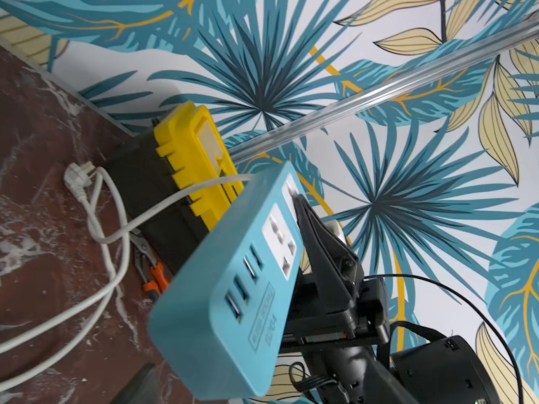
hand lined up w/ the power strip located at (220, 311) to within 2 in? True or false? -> true
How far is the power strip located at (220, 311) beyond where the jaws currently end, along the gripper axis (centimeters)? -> about 1.7 cm
